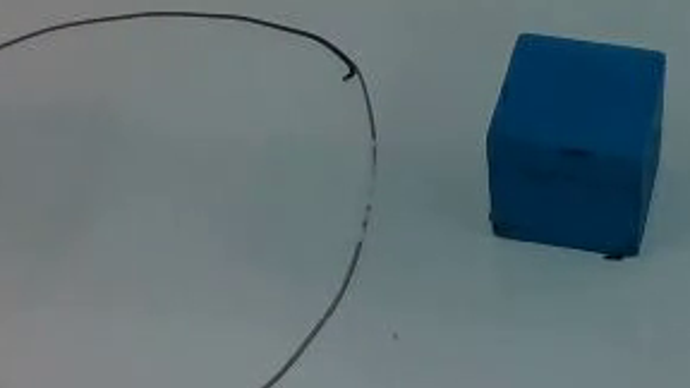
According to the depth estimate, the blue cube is 0.446m from the camera.
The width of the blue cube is 0.052m.
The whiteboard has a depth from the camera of 0.499m.
